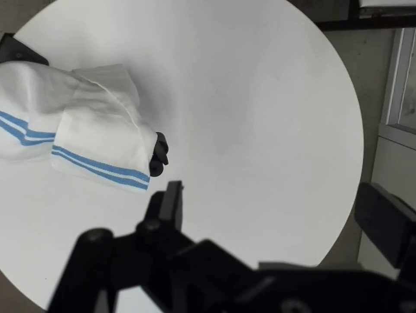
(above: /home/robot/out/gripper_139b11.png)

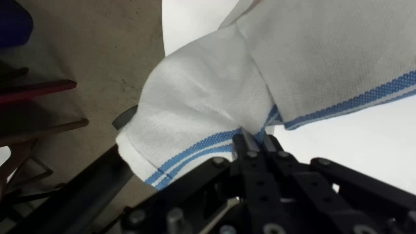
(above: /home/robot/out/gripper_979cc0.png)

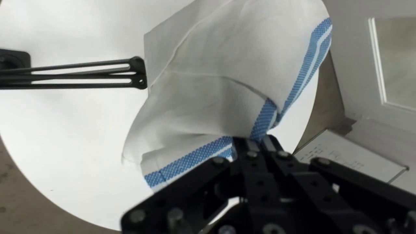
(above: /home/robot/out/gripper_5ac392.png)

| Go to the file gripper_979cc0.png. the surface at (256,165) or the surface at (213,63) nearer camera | surface at (256,165) |
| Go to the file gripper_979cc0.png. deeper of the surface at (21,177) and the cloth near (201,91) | surface at (21,177) |
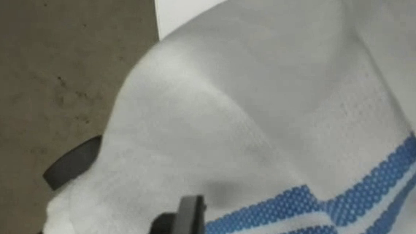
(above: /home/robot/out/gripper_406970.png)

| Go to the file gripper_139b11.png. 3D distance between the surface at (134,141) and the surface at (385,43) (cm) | 159 |
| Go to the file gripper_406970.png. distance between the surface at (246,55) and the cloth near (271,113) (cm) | 2 |
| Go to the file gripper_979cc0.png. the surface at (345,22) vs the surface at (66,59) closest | surface at (345,22) |
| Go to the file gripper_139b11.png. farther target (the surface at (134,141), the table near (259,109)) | table near (259,109) |
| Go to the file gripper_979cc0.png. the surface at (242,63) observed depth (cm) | 17 |
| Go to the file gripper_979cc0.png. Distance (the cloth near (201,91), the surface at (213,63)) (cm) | 2 |
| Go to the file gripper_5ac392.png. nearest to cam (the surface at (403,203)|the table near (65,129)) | surface at (403,203) |
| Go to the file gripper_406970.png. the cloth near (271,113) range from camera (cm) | 17 |
